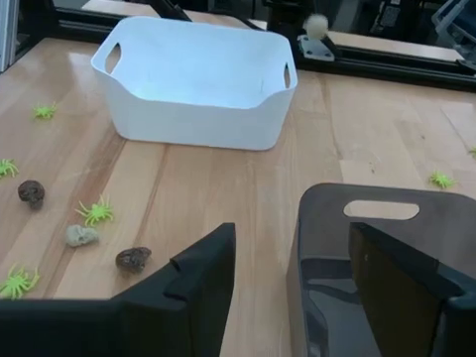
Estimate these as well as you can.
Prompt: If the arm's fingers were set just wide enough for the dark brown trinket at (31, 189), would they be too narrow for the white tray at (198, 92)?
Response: yes

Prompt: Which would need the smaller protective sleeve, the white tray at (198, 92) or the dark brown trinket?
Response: the dark brown trinket

